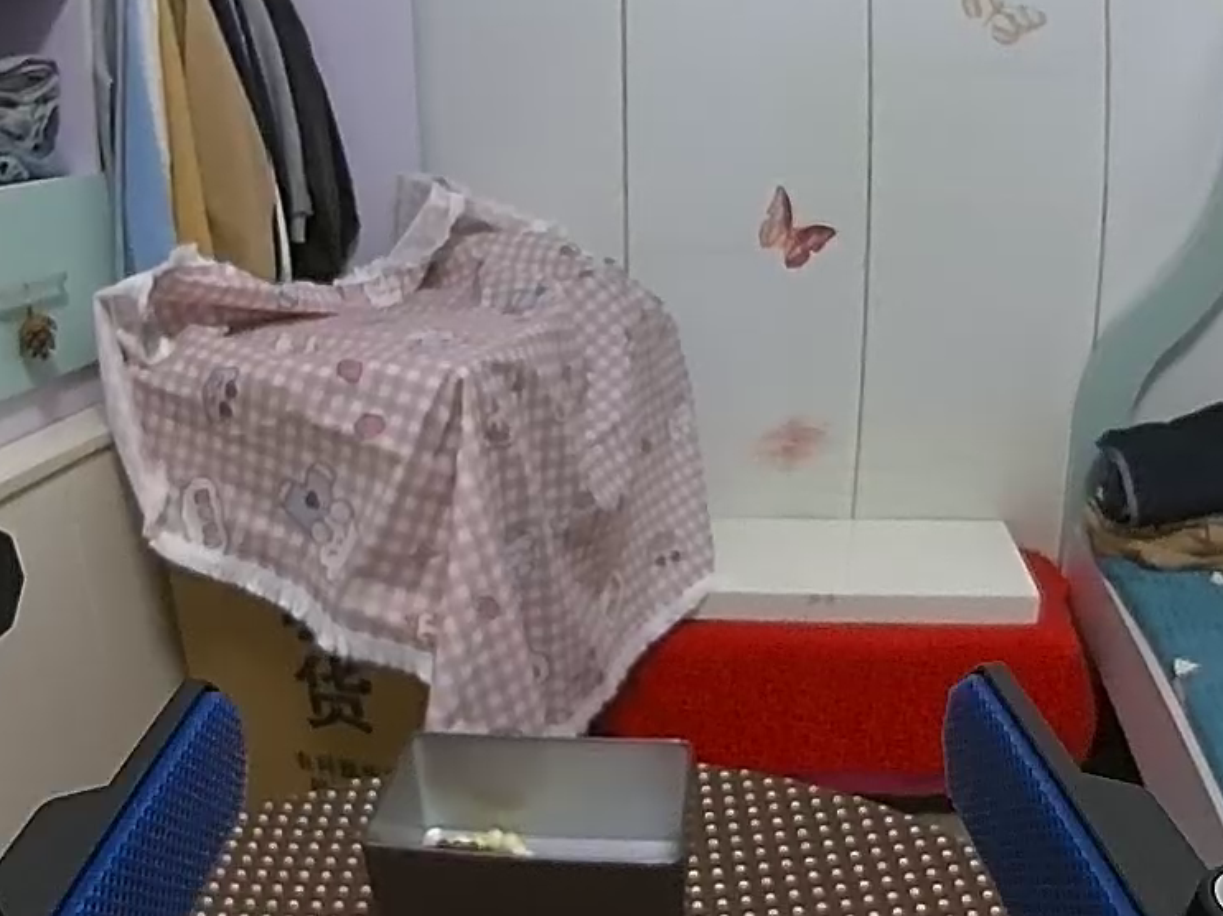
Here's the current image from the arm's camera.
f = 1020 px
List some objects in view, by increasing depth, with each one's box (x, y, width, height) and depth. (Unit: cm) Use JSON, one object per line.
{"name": "pink checkered cloth", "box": [97, 183, 615, 552], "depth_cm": 100.4}
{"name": "cardboard box", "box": [171, 570, 256, 237], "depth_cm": 119.6}
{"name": "red storage ottoman", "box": [595, 550, 501, 246], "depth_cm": 145.4}

